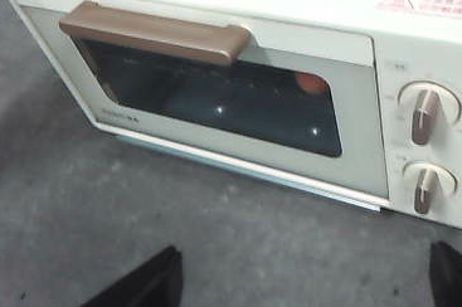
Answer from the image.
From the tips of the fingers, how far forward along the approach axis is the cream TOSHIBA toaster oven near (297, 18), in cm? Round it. 22cm
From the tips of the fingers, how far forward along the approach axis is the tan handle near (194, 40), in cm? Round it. 24cm
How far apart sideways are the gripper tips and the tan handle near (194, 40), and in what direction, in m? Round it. 0.07m left
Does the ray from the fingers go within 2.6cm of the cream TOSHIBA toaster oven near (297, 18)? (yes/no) yes
